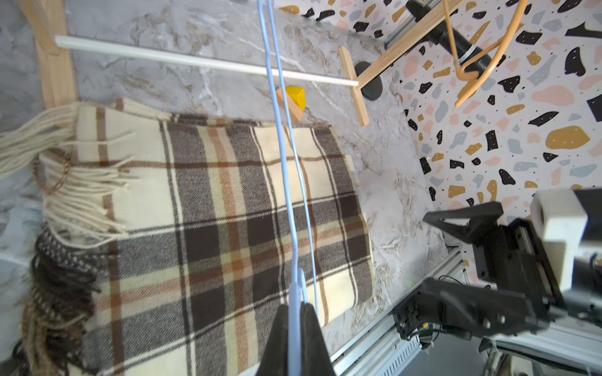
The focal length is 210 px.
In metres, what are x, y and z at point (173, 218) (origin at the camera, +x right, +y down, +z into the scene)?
(-0.157, 0.027, 0.268)

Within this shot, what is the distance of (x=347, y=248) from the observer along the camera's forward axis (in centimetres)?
42.8

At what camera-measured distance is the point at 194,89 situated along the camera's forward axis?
35.8 centimetres

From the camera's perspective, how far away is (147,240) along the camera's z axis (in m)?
0.250

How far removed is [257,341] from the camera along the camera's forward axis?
312mm

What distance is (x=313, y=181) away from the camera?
1.368 ft

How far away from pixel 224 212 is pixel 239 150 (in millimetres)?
100

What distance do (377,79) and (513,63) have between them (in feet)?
1.088

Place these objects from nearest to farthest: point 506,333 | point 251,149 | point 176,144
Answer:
point 506,333, point 176,144, point 251,149

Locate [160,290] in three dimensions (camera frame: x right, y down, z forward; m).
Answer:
(-0.163, 0.106, 0.251)

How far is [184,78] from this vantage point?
1.154 ft

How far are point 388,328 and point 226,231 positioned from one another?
1.445 ft

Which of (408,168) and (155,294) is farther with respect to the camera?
(408,168)

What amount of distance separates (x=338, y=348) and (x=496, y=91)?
0.740 m

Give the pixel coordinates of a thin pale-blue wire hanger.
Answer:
(294,293)

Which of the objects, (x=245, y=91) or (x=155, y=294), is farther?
(x=245, y=91)

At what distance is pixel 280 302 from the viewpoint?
34.1 cm

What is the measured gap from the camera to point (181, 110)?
340 millimetres
